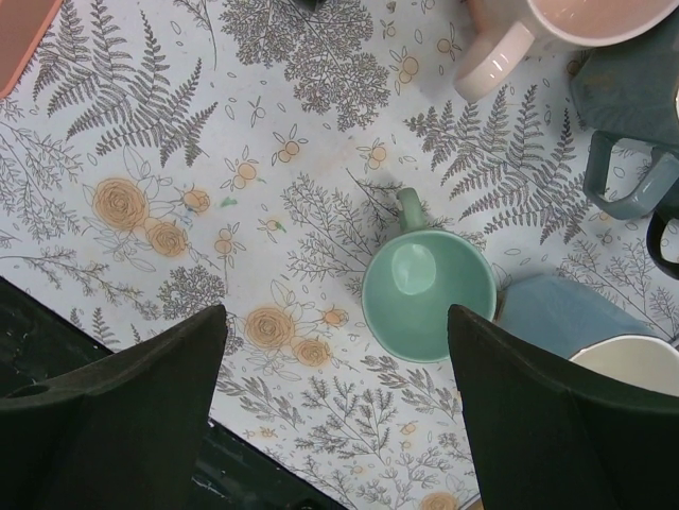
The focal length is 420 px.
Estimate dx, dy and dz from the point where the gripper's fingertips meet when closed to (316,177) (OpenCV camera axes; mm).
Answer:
(-15, -78, 150)

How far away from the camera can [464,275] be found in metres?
0.290

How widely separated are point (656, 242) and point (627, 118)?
11.1 cm

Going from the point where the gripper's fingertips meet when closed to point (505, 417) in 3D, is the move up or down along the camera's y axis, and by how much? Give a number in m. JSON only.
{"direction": "down", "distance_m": 0.018}

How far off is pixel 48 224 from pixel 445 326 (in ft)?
1.002

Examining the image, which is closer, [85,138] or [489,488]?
[489,488]

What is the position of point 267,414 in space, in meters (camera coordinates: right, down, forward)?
(-0.065, 0.140, 0.376)

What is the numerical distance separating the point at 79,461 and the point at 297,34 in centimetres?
26.7

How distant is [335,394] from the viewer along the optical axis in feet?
1.207

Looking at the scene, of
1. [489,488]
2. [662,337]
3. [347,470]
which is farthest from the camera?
[347,470]

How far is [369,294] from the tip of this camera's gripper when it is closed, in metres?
0.127

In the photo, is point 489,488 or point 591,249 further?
point 591,249

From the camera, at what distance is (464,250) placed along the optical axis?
10.33 inches

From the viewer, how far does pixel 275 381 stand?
0.363 meters

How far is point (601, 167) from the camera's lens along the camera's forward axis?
0.245 m

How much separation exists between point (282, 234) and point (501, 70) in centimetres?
18.1

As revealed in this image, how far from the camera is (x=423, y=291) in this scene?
1.077 feet

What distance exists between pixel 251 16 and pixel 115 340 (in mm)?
272

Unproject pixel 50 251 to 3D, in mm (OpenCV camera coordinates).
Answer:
(-224, -6, 319)

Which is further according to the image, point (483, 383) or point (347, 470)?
point (347, 470)

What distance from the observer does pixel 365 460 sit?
396 mm

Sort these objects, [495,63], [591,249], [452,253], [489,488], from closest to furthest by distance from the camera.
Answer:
[489,488]
[495,63]
[452,253]
[591,249]

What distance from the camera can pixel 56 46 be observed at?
0.268m

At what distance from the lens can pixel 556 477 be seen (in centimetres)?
7.4

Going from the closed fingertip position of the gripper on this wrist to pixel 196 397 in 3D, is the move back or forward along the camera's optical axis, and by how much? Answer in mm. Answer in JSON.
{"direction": "back", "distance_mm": 31}

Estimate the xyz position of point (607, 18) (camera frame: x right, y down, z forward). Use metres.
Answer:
(0.131, -0.118, 0.201)

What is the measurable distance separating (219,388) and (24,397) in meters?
0.314
